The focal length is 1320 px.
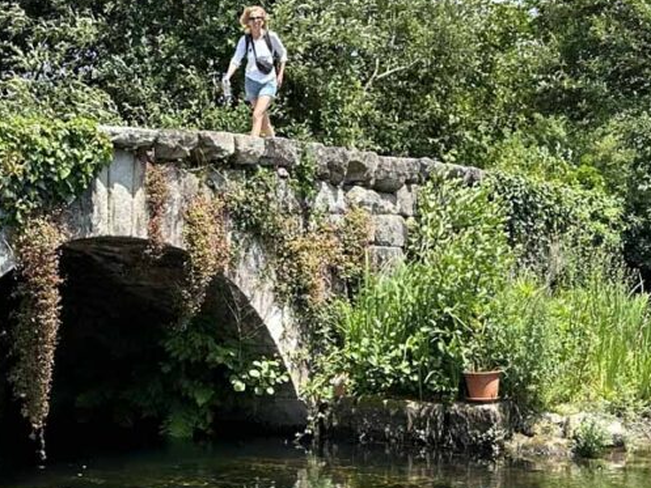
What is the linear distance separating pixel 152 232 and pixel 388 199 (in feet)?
9.60

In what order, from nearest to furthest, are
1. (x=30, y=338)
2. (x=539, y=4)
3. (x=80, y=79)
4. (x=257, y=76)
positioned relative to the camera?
(x=30, y=338) < (x=257, y=76) < (x=80, y=79) < (x=539, y=4)

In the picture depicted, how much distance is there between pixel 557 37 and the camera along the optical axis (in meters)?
19.4

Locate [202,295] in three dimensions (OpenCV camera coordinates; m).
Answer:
(-0.93, 0.39, 9.92)

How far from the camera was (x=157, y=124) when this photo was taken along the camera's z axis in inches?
503

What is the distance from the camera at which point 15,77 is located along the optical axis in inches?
493

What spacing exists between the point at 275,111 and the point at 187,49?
1.16 meters

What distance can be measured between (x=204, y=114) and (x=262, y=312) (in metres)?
3.03

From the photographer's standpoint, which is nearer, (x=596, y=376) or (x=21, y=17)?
(x=596, y=376)

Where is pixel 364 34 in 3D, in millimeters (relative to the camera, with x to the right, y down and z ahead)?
(411, -2209, 13946)

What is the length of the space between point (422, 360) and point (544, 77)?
1007 centimetres

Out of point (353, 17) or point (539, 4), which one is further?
point (539, 4)

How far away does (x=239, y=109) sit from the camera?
13.0m

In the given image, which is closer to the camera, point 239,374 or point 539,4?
point 239,374

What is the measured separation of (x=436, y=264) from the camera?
35.0 ft

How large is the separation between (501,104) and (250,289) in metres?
9.09

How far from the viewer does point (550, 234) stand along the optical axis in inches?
552

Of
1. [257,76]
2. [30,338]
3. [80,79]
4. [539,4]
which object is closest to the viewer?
[30,338]

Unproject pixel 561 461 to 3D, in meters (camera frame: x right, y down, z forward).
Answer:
(1.74, 1.61, 9.85)

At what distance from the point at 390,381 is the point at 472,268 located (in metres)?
1.10

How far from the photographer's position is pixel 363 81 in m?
16.0

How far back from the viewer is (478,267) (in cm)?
1048

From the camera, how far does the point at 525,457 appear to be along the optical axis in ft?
32.6
